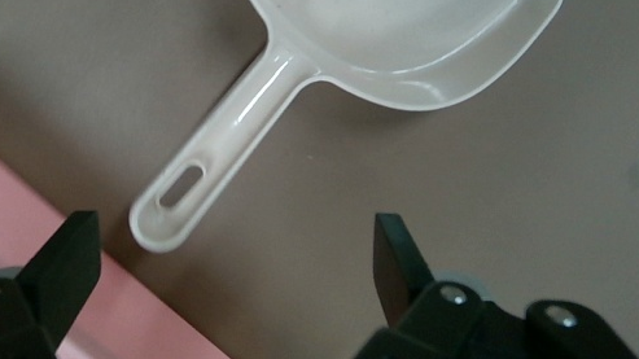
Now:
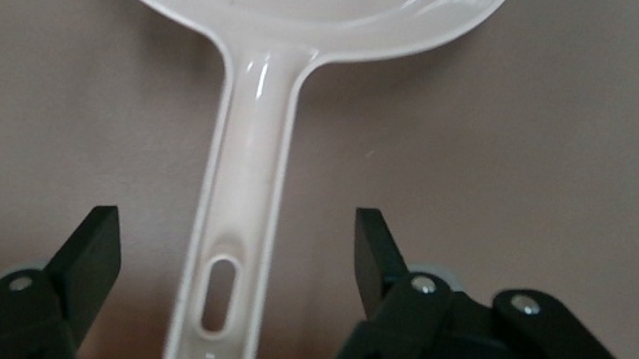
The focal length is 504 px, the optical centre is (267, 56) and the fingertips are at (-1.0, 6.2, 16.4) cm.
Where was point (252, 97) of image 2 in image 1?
[267, 78]
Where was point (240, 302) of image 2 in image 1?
[193, 199]
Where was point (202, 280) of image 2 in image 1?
[177, 171]
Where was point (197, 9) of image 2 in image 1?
out of view
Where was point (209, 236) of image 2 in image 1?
[198, 147]
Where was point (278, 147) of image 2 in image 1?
[268, 117]
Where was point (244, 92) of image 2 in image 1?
[264, 72]
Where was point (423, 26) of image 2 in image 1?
[396, 92]
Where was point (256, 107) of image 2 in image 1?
[266, 86]
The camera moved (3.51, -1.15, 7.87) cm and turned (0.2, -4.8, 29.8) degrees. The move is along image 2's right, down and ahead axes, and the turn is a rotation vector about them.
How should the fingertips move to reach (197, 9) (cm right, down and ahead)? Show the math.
Match in image 1: out of view, so can't triangulate
Depth by eye ~ 23.4 cm
Right of the camera = (x - centre x) * depth / focal length = (197 - 267) * 23.4 / 504 = -3.2 cm
Down from the camera = (y - centre y) * depth / focal length = (9 - 56) * 23.4 / 504 = -2.2 cm
From the fingertips = (right, down, depth) - fingertips = (-3.2, -2.2, 23.4) - (-1.0, 6.2, 16.4) = (-2.2, -8.4, 7.0) cm
If I closed now, would that point be between the fingertips? no
